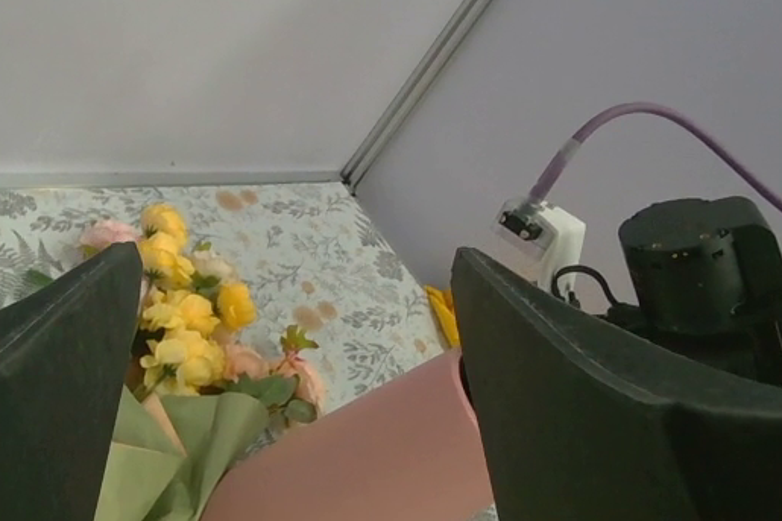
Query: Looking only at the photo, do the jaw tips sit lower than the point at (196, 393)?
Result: No.
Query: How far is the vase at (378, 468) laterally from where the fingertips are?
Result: 48 mm to the right.
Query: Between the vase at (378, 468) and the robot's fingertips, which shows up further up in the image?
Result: The robot's fingertips.
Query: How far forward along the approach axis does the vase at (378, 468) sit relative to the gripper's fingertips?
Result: 43 mm.
